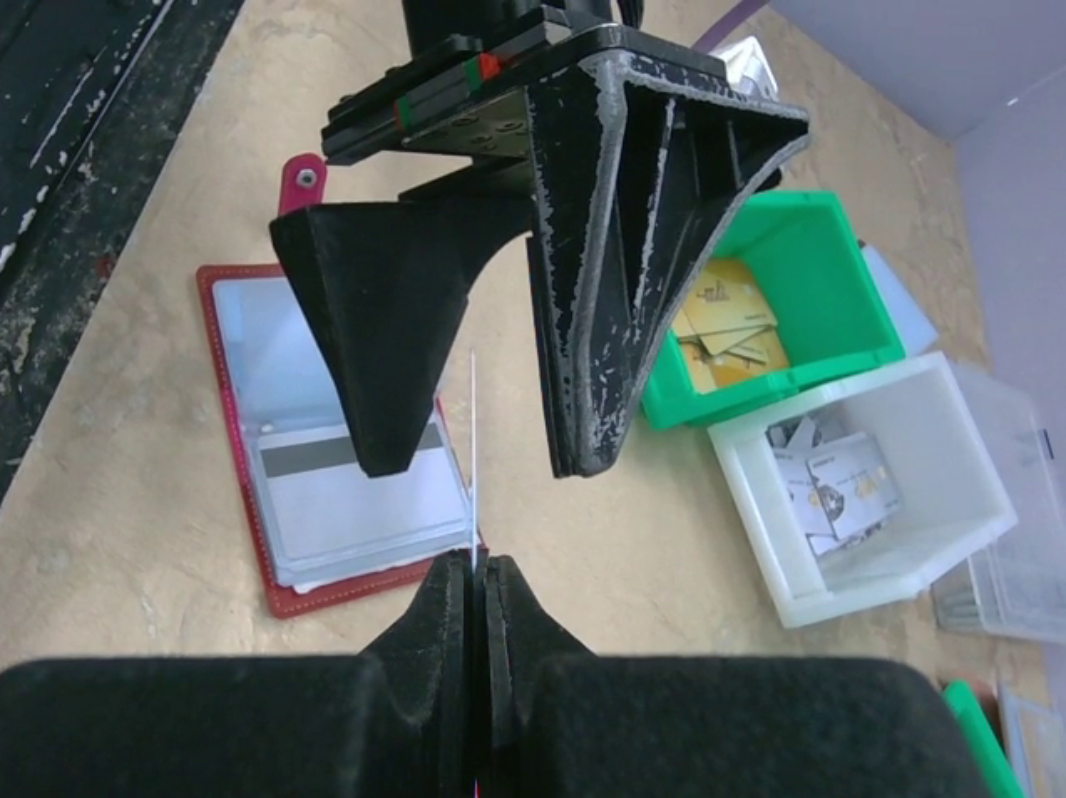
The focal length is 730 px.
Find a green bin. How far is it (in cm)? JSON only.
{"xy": [790, 238], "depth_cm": 49.5}
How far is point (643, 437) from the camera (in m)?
0.431
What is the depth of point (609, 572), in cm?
38.7
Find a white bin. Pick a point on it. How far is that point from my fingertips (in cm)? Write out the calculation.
Where the fingertips would meet: pixel (477, 540), depth ≈ 14.8 cm
White bin: pixel (899, 402), depth ≈ 49.3 cm
Forward = object depth - fingertip depth = 49.3 - 14.8 = 34.5 cm
Right of the fingertips ≈ 28.4 cm
Down from the fingertips ≈ -3.2 cm
Straight-line distance = √(forward² + right² + down²) = √(34.5² + 28.4² + (-3.2)²) = 44.8 cm
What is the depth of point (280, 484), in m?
0.304
